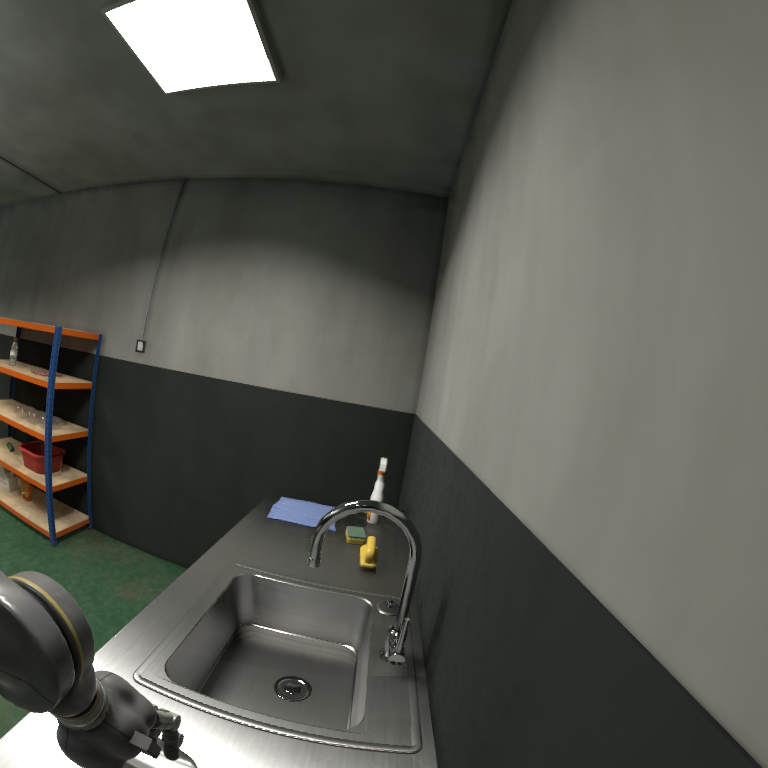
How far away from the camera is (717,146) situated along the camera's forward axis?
0.438ft

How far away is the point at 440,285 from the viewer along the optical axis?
6.132 feet

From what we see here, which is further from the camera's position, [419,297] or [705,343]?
[419,297]

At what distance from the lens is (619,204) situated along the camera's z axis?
268 millimetres

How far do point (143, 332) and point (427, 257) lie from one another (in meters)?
1.90

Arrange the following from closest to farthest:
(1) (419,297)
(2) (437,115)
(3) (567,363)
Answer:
(3) (567,363) < (2) (437,115) < (1) (419,297)

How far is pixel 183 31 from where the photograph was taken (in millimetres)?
798

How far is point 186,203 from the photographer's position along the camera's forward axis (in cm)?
212.3

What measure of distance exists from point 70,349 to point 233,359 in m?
1.49

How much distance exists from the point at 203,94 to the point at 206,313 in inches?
51.33

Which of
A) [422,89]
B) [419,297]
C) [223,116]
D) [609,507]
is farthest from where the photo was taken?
[419,297]

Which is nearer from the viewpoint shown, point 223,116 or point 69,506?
point 223,116

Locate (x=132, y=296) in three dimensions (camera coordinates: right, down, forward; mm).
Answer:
(-1742, -606, 2124)

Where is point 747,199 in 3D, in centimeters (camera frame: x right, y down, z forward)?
(20.5, -10.4, 11.9)

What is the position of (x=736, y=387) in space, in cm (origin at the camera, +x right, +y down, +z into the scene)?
(18.7, 0.2, 13.5)

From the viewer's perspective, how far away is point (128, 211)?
2.13 meters

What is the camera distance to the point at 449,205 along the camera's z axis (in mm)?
2003

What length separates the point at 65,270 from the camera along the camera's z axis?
213.3cm

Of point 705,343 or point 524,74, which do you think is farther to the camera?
point 524,74

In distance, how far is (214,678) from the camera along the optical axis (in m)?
0.61

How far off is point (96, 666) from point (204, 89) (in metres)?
2.08

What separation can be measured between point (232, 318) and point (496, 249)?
1801 mm

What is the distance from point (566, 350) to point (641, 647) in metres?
0.30
